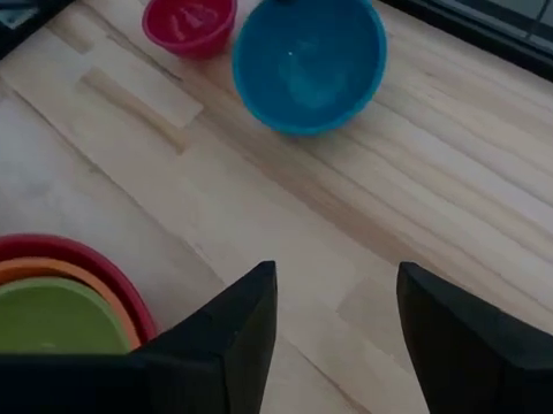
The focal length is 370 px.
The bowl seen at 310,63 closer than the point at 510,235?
No.

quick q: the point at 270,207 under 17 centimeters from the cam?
No.

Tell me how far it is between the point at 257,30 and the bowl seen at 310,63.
69 millimeters.

